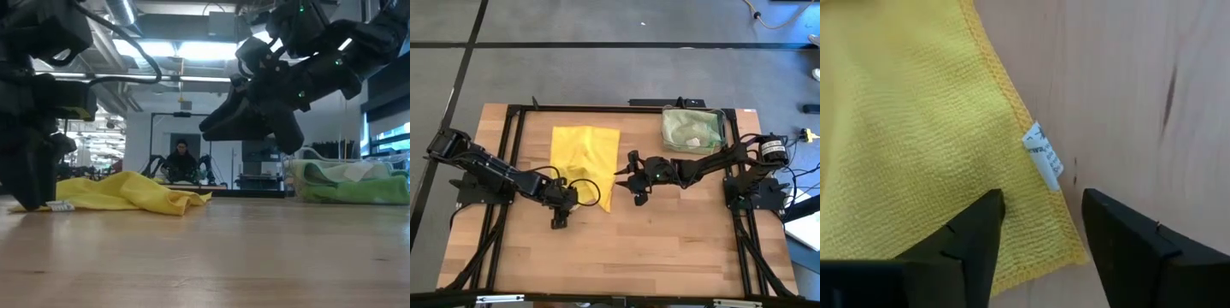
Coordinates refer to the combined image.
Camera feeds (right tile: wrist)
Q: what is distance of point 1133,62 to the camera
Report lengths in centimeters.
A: about 10.3 cm
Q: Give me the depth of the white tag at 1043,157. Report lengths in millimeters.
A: about 100 mm
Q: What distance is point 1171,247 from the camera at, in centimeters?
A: about 6.4 cm
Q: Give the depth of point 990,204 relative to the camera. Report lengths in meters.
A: about 0.091 m
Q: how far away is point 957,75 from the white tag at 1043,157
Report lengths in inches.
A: about 1.8 in
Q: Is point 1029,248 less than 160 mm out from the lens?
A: yes
